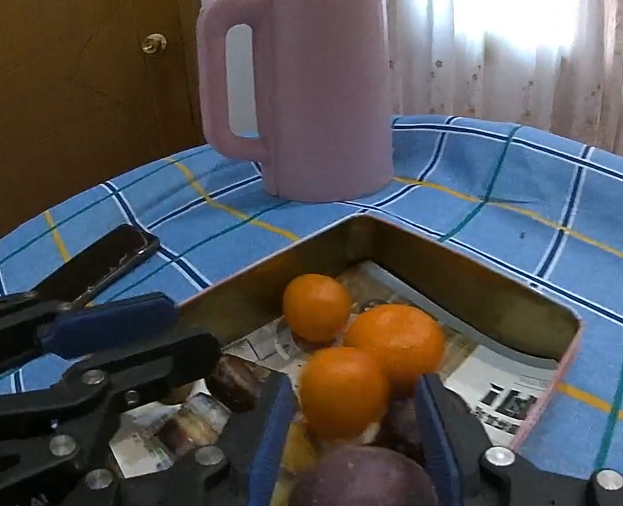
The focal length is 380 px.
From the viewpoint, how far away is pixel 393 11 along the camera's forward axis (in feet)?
2.64

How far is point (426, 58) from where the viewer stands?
2.903 feet

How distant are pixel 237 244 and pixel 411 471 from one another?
0.24 meters

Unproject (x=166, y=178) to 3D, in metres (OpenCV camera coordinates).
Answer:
(-0.162, -0.084, 0.397)

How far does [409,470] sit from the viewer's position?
0.10 metres

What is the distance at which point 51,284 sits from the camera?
28.1 cm

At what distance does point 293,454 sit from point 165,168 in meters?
0.36

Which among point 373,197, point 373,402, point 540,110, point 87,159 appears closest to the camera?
point 373,402

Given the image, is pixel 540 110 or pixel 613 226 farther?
pixel 540 110

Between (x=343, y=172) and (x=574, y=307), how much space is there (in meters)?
0.23

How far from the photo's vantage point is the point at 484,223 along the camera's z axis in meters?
0.30

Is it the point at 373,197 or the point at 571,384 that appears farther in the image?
the point at 373,197

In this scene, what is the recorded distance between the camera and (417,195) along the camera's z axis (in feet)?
1.15

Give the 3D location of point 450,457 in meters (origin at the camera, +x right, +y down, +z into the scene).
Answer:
(0.030, 0.045, 0.071)

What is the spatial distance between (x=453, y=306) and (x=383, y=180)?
0.653 feet

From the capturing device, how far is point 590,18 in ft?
2.66

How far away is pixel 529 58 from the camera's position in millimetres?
909

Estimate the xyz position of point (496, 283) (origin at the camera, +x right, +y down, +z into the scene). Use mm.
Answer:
(91, 14, 173)

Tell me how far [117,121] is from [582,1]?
144.7 cm

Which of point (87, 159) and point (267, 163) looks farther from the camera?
point (87, 159)

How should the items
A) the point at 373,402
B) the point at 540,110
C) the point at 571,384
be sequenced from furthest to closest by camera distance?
the point at 540,110
the point at 571,384
the point at 373,402

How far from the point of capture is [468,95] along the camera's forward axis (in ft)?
3.20

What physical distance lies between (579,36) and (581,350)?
4.183 ft
